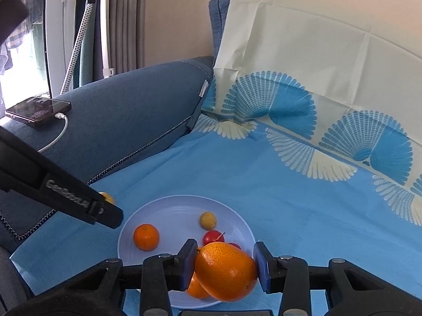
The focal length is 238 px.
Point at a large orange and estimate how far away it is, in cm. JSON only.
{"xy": [225, 272], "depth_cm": 11.4}
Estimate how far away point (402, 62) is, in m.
0.400
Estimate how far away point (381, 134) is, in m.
0.497
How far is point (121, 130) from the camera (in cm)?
40.3
